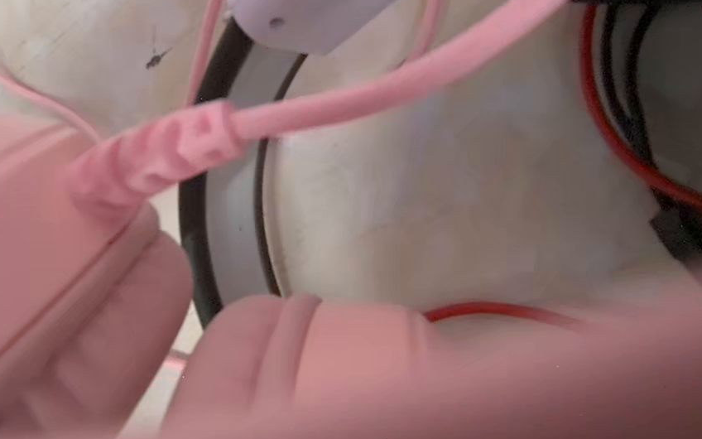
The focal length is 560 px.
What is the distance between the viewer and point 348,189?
0.192 meters

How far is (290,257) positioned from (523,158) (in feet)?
0.281

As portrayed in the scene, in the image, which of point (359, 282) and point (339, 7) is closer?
point (339, 7)

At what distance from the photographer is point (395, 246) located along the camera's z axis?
0.185 m

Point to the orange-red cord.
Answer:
[497, 311]

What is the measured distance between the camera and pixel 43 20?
0.257 metres

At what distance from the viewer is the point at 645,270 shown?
15.4cm

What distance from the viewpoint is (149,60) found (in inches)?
9.02

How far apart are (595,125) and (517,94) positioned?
23mm

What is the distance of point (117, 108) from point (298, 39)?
4.69 inches

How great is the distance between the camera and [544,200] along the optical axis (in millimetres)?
165

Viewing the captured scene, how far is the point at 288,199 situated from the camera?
0.202 m

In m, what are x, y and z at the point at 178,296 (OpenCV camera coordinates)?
(-0.035, 0.015, 0.109)

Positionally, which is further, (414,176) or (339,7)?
(414,176)

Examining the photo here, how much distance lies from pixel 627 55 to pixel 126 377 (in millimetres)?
143

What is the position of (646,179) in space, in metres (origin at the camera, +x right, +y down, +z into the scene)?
(0.076, -0.010, 0.149)

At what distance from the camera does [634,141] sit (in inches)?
6.01
